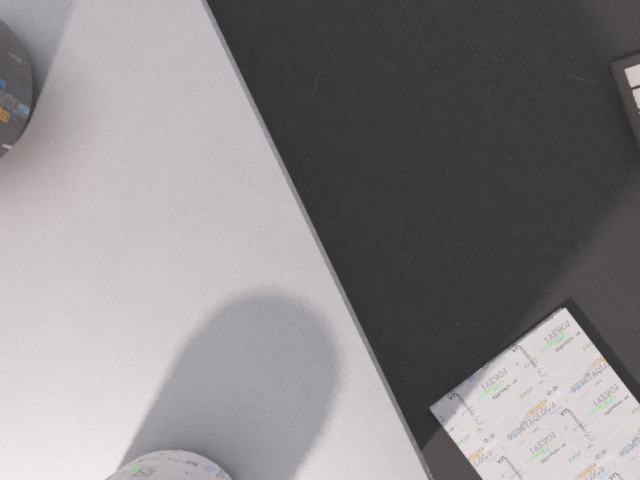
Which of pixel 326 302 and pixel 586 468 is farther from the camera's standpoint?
pixel 586 468

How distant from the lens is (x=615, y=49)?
1078 millimetres

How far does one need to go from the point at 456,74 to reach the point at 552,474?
34.6 centimetres

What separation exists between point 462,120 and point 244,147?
51.0 centimetres

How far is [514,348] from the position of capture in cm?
104.5

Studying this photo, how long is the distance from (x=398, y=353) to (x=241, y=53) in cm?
29.1

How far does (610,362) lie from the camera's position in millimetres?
1064

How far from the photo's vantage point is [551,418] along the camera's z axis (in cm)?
104.1

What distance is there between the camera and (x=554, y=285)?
1.069m

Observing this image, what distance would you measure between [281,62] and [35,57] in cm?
49.9

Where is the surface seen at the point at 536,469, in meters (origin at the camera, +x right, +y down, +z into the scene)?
(0.179, 0.189, 1.039)

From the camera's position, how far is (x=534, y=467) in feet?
3.408

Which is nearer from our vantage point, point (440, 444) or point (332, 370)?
point (332, 370)

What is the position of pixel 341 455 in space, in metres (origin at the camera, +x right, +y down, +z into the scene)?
(0.010, 0.101, 0.587)

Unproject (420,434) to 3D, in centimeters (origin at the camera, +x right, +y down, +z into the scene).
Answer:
(8.5, 16.5, 106.5)

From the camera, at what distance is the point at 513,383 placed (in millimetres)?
1043

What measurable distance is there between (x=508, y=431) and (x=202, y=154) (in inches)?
20.89

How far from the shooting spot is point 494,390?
3.423ft

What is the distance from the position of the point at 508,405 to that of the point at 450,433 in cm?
5.3

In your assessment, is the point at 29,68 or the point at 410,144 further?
the point at 410,144

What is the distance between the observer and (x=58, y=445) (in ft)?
1.942
